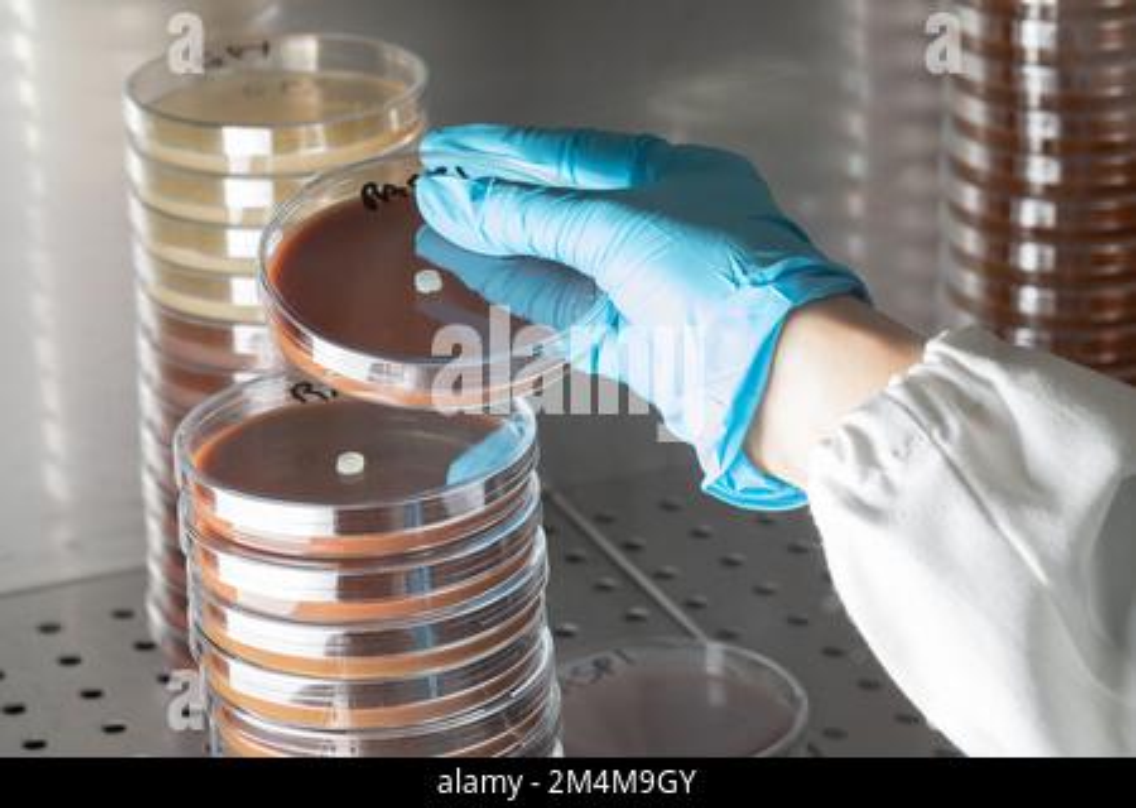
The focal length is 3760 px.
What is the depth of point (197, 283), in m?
1.128
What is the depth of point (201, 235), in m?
1.121
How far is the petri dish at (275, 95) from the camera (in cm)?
113.9
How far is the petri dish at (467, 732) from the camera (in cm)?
104.2
